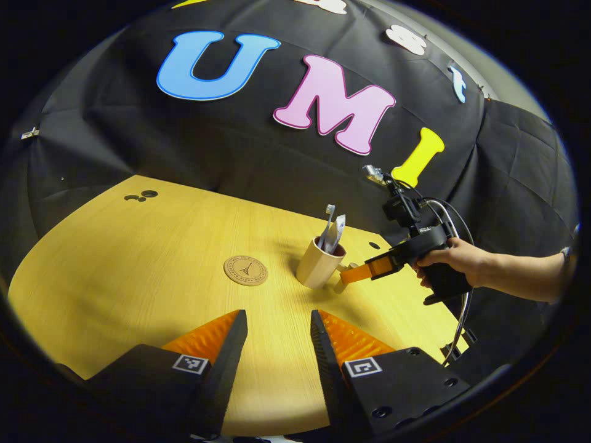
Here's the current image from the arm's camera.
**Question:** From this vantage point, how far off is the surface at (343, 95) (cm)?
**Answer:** 48.5 cm

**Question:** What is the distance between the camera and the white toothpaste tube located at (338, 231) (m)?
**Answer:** 0.390 m

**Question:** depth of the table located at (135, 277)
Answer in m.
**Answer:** 0.241 m

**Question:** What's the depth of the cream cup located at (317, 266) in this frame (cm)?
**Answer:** 38.5 cm

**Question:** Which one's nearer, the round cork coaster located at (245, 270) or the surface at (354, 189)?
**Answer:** the round cork coaster located at (245, 270)

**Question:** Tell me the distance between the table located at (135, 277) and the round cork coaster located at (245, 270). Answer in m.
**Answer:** 0.220 m

